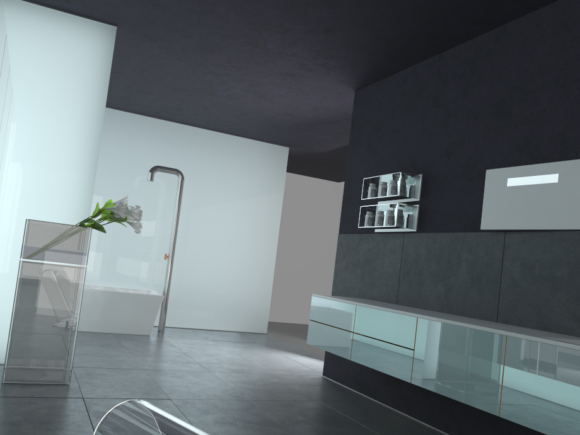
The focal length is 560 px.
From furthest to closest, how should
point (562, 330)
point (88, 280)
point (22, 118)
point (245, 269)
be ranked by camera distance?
1. point (245, 269)
2. point (88, 280)
3. point (22, 118)
4. point (562, 330)

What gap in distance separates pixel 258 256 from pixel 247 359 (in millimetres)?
3420

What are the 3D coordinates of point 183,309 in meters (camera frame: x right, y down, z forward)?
(-1.98, 1.72, 10.34)

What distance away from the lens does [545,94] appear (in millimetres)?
4673

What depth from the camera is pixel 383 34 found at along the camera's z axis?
225 inches

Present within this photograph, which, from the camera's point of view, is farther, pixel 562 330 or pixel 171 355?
pixel 171 355

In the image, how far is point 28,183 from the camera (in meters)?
5.82

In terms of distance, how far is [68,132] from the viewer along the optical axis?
19.7 feet

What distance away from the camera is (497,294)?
15.6ft

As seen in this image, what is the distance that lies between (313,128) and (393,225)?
3.88 meters

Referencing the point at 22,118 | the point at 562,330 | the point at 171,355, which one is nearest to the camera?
the point at 562,330

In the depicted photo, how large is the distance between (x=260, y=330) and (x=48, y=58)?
262 inches

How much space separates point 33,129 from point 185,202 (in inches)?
184

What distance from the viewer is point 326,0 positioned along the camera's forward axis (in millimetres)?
5161

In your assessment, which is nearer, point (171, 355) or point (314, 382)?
point (314, 382)

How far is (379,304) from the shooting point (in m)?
5.55

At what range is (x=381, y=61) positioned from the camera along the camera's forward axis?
6419 millimetres

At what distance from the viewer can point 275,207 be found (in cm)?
1120

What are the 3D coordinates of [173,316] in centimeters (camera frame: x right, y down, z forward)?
(-216, 182, 1025)

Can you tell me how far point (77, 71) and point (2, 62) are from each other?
8.90 feet

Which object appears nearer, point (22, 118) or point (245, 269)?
point (22, 118)

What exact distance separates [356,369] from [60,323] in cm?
332

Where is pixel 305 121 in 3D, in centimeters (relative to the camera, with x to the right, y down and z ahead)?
(26, -159, 935)
